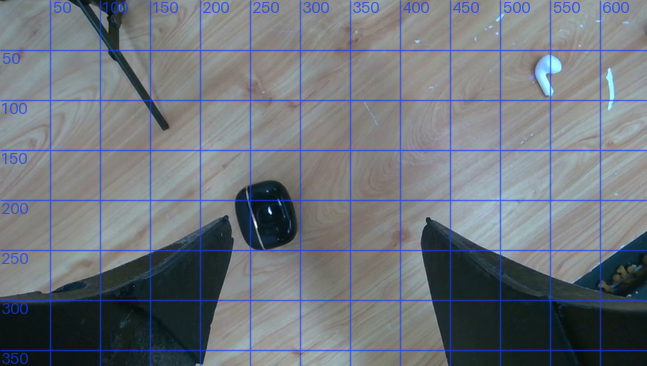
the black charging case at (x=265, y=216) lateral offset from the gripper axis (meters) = left: 0.048
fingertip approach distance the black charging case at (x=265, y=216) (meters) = 0.061
